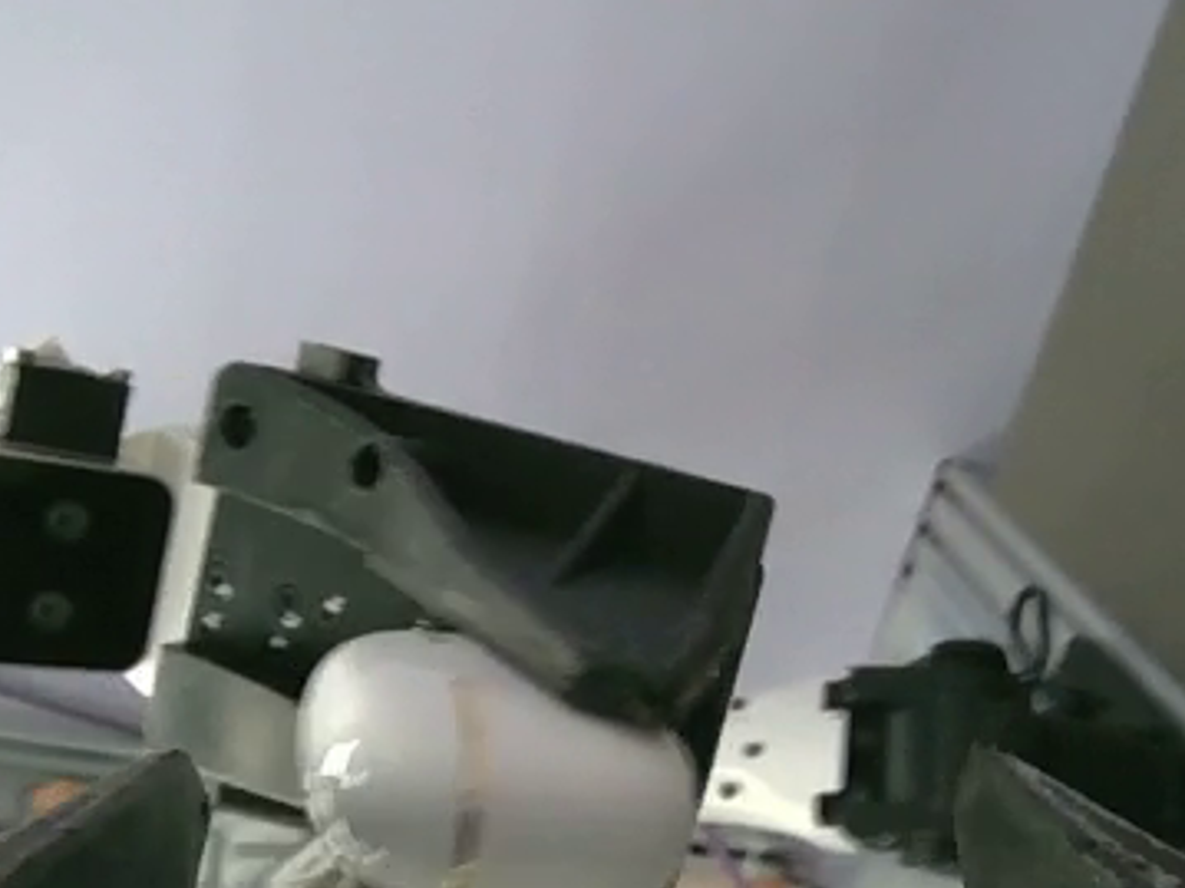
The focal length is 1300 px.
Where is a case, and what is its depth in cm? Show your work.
Position in the image: (496, 764)
Edges: (297, 769), (696, 790)
Size in pixels = √((696 − 297)² + (790 − 769)²) = 400 px
True size ≈ 4.4 cm
Depth = focal length × true size / size in pixels = 1300 × 4.4 / 400 = 14.3 cm
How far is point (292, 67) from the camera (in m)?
0.664
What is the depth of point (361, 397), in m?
0.225
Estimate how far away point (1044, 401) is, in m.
0.715
